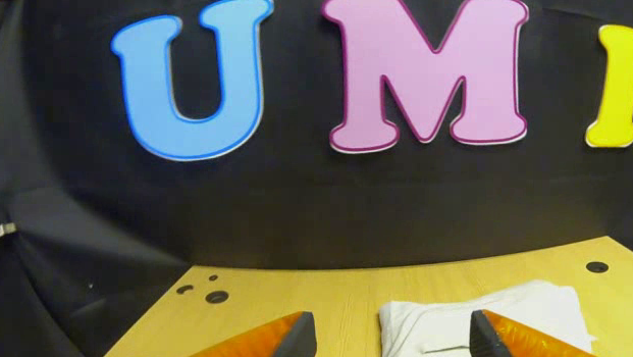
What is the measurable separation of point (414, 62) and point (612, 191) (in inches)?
22.33

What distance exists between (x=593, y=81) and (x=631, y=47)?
146mm

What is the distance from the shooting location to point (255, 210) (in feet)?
2.130

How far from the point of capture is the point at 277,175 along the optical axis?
60.0cm

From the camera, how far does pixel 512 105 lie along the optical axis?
0.478 meters

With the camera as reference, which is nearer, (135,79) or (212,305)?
(135,79)

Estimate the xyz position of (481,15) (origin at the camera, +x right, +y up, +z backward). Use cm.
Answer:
(25.6, 31.0, -42.6)

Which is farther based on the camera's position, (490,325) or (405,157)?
(405,157)

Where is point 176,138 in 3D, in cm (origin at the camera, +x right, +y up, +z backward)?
(-26.6, 8.1, -57.2)

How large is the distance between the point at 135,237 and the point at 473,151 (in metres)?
0.818

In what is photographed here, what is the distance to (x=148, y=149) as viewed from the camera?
0.591m

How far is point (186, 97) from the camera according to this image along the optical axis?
21.38 inches

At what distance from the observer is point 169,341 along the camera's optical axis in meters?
0.516

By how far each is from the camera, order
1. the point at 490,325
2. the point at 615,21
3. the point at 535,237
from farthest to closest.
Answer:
the point at 535,237 → the point at 615,21 → the point at 490,325

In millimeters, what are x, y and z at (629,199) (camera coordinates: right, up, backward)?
(733, -66, -510)

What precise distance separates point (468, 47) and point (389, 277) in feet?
1.794

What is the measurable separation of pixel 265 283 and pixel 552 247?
0.690 metres

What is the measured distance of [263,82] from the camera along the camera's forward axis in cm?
52.3

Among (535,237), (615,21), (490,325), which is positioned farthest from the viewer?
(535,237)

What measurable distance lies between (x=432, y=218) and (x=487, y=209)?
0.380ft

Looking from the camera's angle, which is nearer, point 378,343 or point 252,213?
point 378,343

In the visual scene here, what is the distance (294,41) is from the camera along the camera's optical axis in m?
0.493

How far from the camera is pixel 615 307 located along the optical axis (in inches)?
14.44
